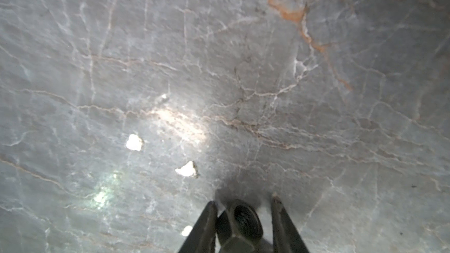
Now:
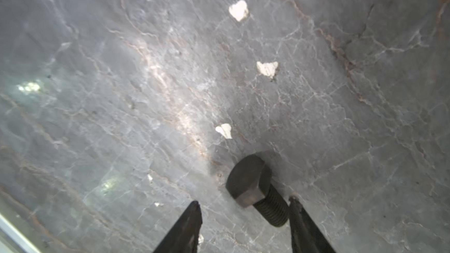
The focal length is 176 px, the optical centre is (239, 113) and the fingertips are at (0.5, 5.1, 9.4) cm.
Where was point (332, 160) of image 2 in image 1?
[302, 211]
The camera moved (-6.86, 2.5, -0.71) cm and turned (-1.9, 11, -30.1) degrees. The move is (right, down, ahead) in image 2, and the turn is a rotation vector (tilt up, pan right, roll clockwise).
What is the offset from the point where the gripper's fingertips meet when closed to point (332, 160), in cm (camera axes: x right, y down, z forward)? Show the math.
In image 1: (302, 211)
Lens distortion: small
Without the rotation = (302, 211) rotated by (1.9, -11, 30.1) degrees = (214, 211)
Parallax in x = 214 - 332 = -118 px
Pixels from centre = 214 - 239 = -25 px
Depth = (focal length * move right - pixels from centre * move ahead) / parallax = (176 * (-6.86) - (-25) * (-0.71)) / (-118) = (-1207.36 - 17.75) / (-118) = -1225.11 / (-118) = 10.4 cm
Right of the camera ~ 5.5 cm
Down from the camera ~ 2.6 cm
Offset = (right, down, depth) - fingertips = (5.5, 2.6, 10.4) - (0.5, 5.1, 9.4) = (5.0, -2.5, 1.0) cm
If I closed now, would that point be between the fingertips? no
